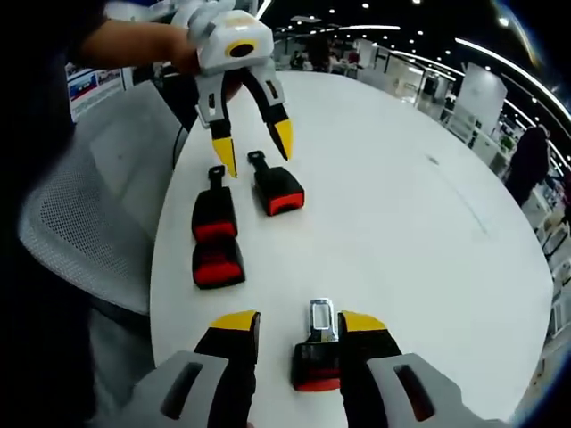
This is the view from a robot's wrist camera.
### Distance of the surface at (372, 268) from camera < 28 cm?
yes

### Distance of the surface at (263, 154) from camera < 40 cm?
yes

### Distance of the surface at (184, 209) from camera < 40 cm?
yes

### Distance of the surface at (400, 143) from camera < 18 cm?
no

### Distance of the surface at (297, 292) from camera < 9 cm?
no

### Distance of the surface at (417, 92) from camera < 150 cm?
no

